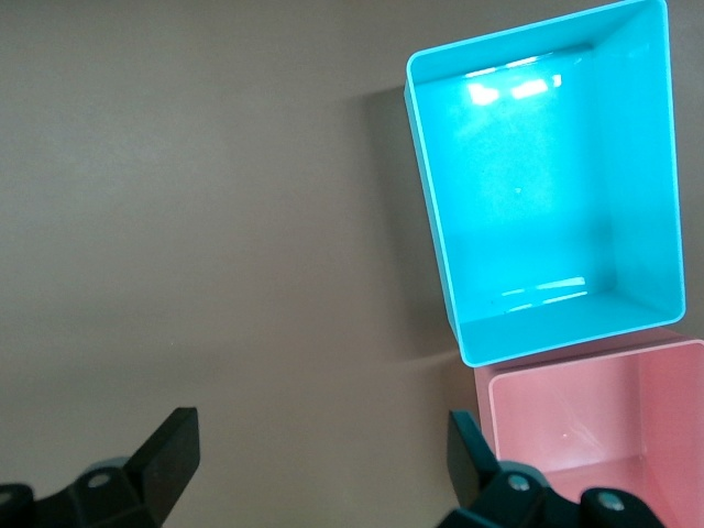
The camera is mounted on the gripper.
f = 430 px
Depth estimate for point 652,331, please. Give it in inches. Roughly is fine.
~19 in

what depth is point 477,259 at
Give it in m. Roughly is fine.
~0.53 m

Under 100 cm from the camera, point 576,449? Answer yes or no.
yes

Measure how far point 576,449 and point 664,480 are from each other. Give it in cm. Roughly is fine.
~11 cm

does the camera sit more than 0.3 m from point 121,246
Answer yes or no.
yes

